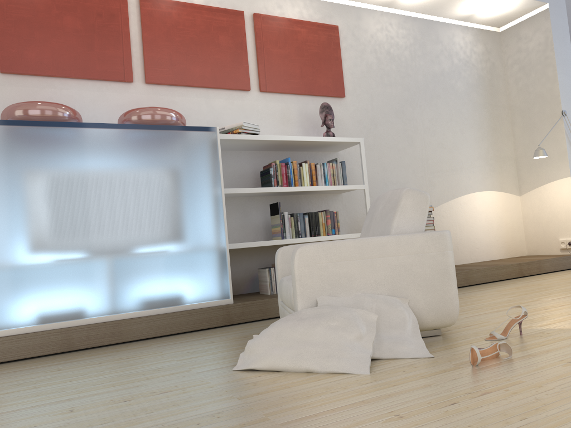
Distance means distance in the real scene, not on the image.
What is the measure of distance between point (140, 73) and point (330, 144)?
187 cm

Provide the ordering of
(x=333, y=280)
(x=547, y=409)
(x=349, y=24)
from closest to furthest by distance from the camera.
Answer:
(x=547, y=409), (x=333, y=280), (x=349, y=24)

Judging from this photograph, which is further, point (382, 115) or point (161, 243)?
point (382, 115)

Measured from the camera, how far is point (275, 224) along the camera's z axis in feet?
14.7

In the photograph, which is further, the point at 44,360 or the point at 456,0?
the point at 456,0

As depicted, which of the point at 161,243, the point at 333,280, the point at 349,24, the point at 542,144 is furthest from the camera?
the point at 542,144

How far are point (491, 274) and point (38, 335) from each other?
4.20 m

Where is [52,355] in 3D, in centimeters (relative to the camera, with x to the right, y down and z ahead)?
(-152, 92, 322)

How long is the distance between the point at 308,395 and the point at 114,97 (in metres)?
3.29

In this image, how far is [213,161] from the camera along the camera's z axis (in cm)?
388

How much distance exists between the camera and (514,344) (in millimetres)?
2394

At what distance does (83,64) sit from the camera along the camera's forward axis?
4114 mm

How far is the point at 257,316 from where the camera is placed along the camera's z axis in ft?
12.7

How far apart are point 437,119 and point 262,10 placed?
2460 mm

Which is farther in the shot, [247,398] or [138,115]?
[138,115]

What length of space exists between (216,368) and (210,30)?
3.37 metres

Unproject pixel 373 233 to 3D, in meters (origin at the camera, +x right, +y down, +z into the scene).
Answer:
(0.54, 0.12, 3.04)

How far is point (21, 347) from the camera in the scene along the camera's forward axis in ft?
10.3

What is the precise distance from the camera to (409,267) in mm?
2624

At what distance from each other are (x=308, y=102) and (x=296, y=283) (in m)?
3.02

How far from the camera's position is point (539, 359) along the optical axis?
2.09 metres

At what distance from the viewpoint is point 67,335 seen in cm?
325

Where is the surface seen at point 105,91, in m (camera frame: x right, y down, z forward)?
(-1.54, -1.05, 4.21)
